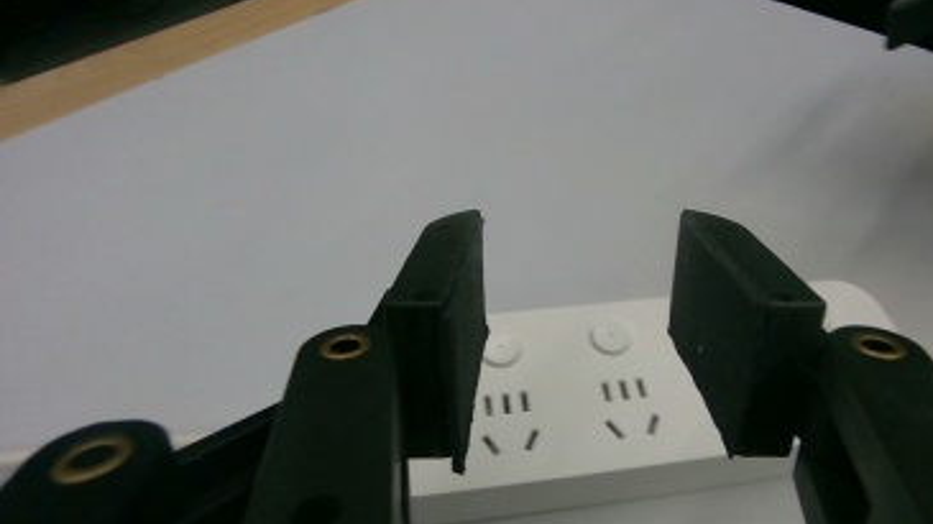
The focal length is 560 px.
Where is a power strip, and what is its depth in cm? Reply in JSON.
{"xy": [591, 433], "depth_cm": 18.9}
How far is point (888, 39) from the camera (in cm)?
26.2
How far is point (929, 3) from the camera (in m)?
0.25
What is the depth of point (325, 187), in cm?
30.6
